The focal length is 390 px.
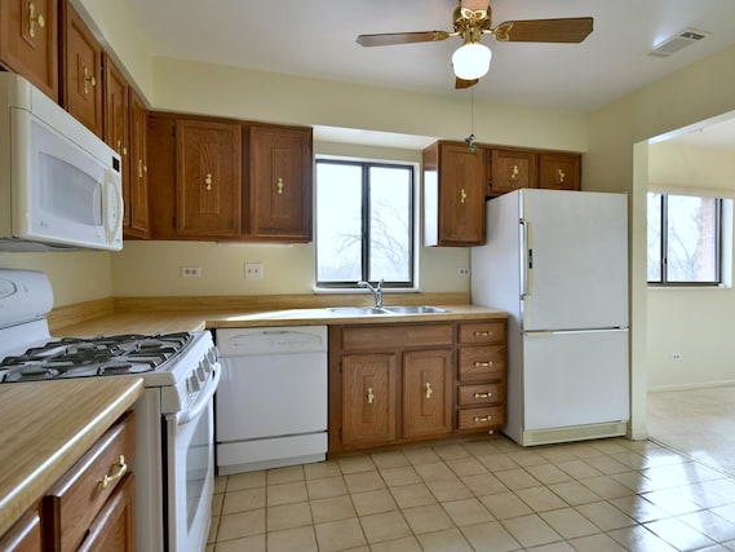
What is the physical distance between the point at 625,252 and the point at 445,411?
170 centimetres

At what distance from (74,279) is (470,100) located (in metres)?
2.83

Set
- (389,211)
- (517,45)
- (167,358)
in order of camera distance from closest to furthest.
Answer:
(167,358)
(517,45)
(389,211)

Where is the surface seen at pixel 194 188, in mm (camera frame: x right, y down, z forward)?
(-1091, -554, 2447)

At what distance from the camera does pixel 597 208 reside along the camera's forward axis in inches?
104

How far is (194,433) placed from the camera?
1381 millimetres

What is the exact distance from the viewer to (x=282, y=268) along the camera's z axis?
114 inches

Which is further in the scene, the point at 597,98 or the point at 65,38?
the point at 597,98

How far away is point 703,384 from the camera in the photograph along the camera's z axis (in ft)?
12.7

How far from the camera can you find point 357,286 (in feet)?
10.3

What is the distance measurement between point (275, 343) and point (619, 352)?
7.82 ft

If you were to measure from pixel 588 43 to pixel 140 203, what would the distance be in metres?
2.70

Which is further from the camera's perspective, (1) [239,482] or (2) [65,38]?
(1) [239,482]

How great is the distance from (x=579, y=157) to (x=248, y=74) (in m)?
2.65

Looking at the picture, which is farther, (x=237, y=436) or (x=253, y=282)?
(x=253, y=282)

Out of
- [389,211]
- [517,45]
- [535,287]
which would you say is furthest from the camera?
[389,211]

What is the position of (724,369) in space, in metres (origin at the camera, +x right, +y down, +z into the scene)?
(3.70, 0.97, 3.94)

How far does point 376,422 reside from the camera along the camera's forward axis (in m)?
2.49

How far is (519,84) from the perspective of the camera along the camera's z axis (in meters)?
2.66

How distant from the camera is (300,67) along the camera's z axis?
2474 mm

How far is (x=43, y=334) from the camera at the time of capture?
5.31 ft

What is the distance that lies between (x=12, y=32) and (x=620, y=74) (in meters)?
3.08

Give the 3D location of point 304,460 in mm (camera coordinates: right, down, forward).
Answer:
(-394, 1154, 2413)
